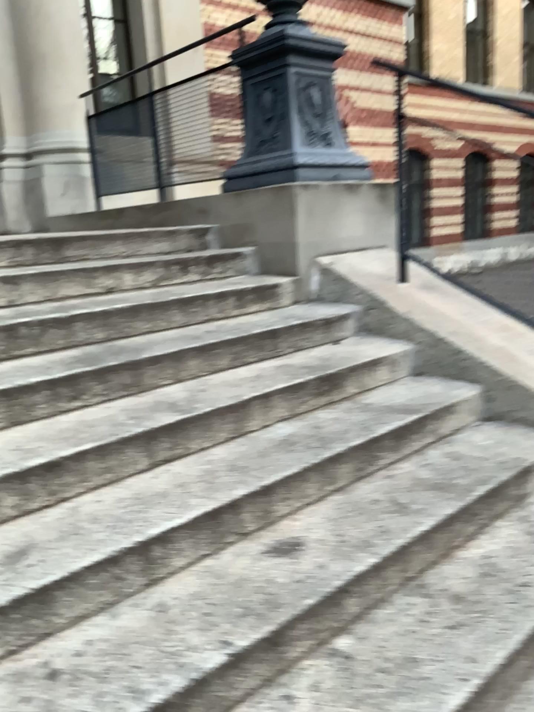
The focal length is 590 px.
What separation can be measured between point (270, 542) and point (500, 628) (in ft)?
2.00

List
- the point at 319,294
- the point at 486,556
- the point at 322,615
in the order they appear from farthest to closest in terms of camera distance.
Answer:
the point at 319,294 > the point at 486,556 > the point at 322,615

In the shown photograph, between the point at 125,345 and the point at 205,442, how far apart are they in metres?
0.53

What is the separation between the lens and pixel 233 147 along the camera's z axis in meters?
3.82

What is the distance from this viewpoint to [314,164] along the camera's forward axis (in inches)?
126

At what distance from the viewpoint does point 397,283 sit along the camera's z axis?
300cm

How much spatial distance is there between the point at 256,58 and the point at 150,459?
2642 mm

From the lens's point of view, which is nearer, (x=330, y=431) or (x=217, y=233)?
(x=330, y=431)

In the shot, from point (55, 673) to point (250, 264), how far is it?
225 centimetres

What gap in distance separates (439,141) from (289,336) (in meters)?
1.14

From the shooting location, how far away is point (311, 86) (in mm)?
3260

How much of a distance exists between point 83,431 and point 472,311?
188 cm

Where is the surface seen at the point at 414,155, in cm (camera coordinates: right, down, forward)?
(71, -92, 283)

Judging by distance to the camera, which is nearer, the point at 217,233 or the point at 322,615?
the point at 322,615

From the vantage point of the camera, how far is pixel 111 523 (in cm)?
151

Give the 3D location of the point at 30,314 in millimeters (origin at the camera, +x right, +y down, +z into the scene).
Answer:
(-889, -128, 2246)

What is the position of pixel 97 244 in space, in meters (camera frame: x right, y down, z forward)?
(-0.82, -0.51, 2.90)

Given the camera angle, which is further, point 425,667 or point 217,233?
point 217,233

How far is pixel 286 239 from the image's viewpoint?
3.01 m

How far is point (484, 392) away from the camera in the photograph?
2445 millimetres

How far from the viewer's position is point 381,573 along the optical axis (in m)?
1.61

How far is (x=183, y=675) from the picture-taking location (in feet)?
3.90

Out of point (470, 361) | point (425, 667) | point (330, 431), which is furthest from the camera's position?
point (470, 361)
